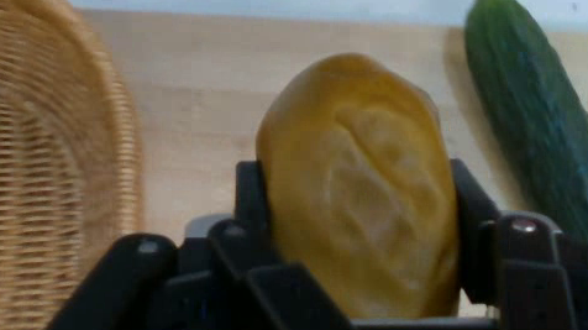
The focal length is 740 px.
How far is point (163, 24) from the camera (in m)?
0.42
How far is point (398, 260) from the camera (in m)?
0.15
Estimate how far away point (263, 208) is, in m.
0.16
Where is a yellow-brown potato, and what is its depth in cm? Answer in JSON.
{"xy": [361, 183], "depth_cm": 15.4}
